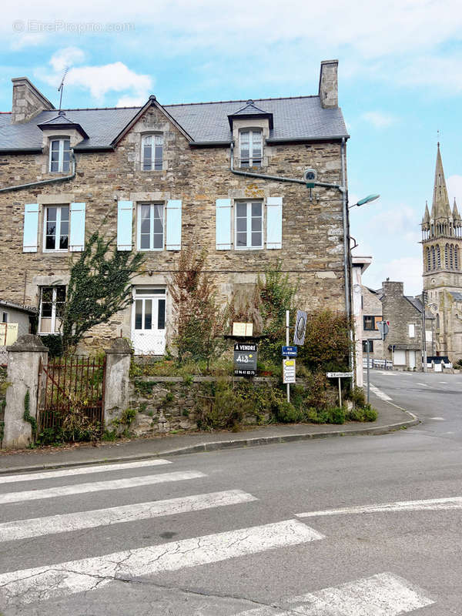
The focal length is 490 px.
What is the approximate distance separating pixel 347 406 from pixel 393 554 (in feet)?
31.2

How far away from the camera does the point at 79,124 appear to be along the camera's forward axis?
18.6m

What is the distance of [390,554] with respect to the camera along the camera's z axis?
13.0 ft

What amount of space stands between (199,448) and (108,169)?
11.7 metres

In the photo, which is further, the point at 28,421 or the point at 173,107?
the point at 173,107

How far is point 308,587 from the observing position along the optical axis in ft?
11.2

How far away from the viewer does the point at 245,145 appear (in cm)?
1750

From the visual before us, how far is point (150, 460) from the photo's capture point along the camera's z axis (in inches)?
335

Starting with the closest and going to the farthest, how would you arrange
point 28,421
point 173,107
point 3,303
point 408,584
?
1. point 408,584
2. point 28,421
3. point 3,303
4. point 173,107

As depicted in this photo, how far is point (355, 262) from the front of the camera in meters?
18.0

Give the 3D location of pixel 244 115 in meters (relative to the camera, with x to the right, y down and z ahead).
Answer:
(0.47, -6.71, 17.27)

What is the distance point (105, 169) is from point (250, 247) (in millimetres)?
5877

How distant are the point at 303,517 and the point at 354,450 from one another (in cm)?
439

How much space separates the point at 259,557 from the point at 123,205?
15.0m

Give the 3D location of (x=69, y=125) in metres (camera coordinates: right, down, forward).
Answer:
(-5.75, -6.49, 17.62)

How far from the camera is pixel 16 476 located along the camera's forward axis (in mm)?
7418

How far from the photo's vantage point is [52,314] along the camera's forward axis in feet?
56.3

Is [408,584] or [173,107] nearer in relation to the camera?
[408,584]

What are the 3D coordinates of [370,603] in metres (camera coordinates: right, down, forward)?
(0.91, 1.92, 3.21)

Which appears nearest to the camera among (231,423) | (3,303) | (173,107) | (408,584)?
(408,584)

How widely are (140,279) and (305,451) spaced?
9.91 metres

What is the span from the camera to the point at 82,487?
6.34 meters

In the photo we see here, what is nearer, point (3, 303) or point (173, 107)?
point (3, 303)
